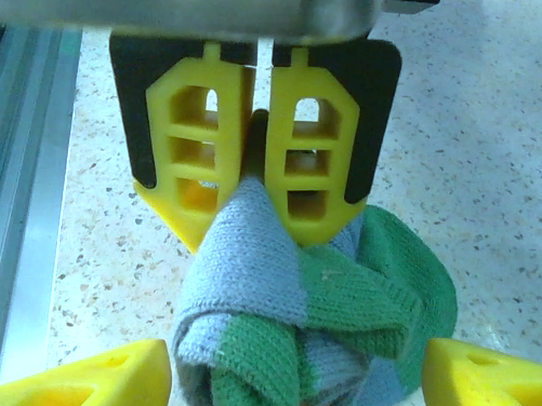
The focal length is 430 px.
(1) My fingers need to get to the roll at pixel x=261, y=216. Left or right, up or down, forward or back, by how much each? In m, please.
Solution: left: 0.008, up: 0.027 and forward: 0.017
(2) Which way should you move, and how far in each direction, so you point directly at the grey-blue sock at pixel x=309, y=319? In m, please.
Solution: right: 0.003 and up: 0.015
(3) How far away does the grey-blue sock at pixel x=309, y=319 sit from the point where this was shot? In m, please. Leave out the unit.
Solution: 0.083
